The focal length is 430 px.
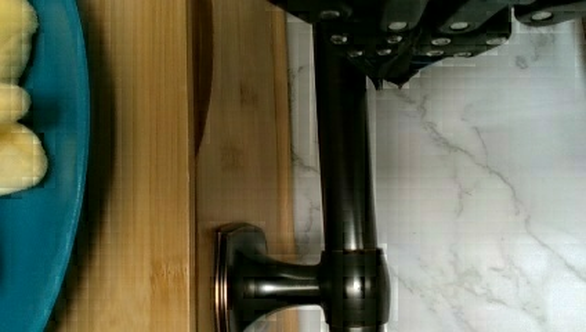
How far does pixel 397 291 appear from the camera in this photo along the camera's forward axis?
26.0cm

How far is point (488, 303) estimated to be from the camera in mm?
245

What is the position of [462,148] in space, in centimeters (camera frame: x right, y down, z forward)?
(9.7, -0.8, 25.4)

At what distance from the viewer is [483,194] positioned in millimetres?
249

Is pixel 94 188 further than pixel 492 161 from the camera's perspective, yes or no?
No

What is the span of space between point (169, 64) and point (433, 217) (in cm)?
17.6

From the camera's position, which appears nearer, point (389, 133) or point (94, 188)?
point (94, 188)

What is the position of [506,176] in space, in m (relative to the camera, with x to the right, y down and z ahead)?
(0.119, 0.009, 0.246)

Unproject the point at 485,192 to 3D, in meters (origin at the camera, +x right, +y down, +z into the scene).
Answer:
(0.108, 0.018, 0.249)

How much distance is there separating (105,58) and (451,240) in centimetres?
20.5

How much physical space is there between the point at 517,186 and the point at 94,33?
0.23 metres

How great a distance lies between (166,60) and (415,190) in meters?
0.17

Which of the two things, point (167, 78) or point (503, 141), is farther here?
point (503, 141)

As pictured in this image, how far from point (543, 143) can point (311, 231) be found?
5.70 inches

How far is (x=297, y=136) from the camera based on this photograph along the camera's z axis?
0.912ft

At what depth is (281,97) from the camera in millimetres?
253

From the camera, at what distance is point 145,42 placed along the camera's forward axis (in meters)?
0.16

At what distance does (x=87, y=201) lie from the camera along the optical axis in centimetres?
16.4

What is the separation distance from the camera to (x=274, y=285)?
0.519 feet

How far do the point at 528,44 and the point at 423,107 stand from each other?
0.07 meters

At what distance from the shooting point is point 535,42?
246mm
